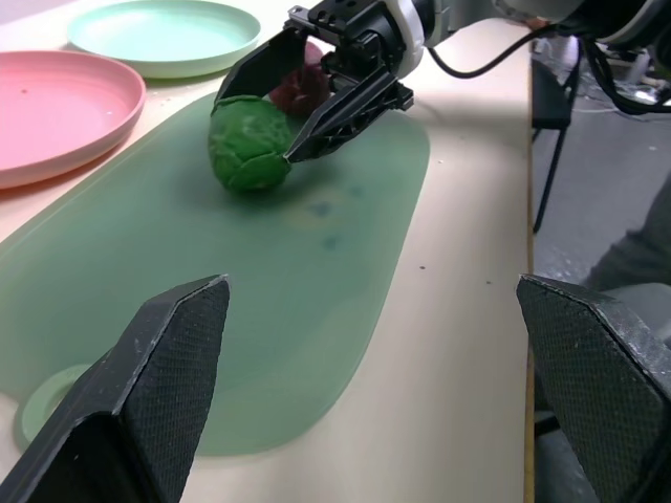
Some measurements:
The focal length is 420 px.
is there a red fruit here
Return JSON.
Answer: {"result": true}
